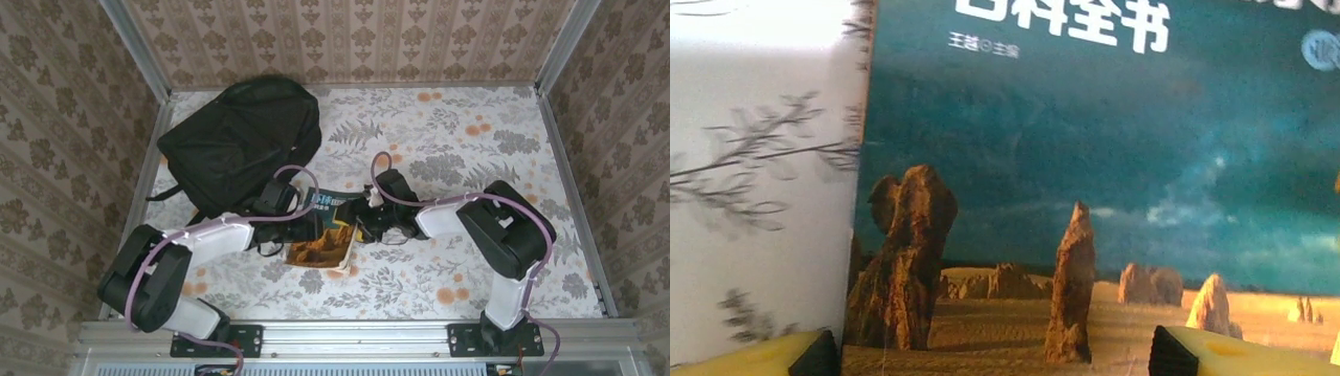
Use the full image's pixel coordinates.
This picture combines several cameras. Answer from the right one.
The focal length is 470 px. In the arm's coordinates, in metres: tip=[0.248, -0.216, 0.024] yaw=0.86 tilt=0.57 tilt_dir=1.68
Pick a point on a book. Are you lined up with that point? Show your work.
Book: at (1104, 191)
Going straight down, the gripper lands at: (996, 348)
Gap right in the image ≈ 0.024 m
Gap up in the image ≈ 0.032 m
Image right, in the arm's axes = (cos(yaw), sin(yaw)) = (cos(0.86), sin(0.86)) = (0.652, 0.758)
Image up, in the arm's axes = (-sin(yaw), cos(yaw)) = (-0.758, 0.652)
Move = gap right * image right + gap up * image up = 0.024 * (0.652, 0.758) + 0.032 * (-0.758, 0.652) = (-0.009, 0.039) m
New position = tip + move = (0.248, -0.216) + (-0.009, 0.039) = (0.239, -0.177) m
Length of the move = sqrt((-0.009)^2 + 0.039^2) = 0.040 m
Lined up (within 0.02 m)? 0.040 >= 0.02, so no
